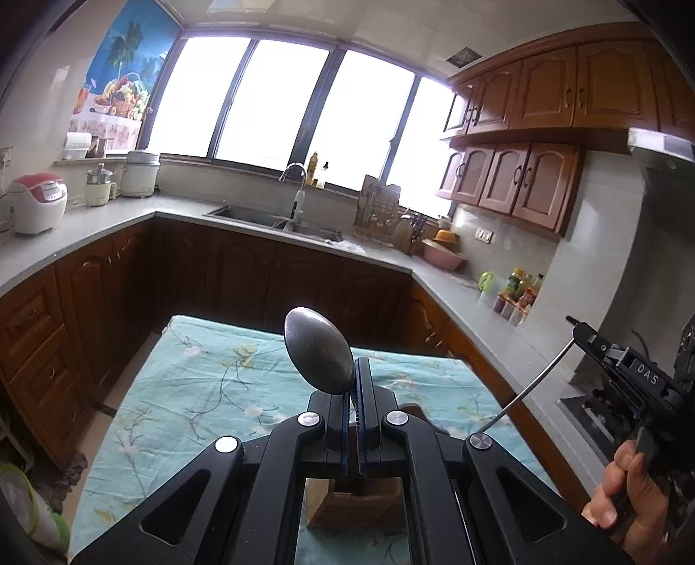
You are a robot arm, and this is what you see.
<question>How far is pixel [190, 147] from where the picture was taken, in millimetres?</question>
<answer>1525</answer>
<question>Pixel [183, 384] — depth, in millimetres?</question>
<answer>351</answer>
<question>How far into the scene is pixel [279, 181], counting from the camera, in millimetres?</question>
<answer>1646</answer>
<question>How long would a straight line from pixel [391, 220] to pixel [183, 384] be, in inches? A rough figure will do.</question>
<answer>62</answer>
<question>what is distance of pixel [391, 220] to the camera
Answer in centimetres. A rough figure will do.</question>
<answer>168</answer>
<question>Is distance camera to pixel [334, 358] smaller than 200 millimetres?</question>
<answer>Yes.</answer>
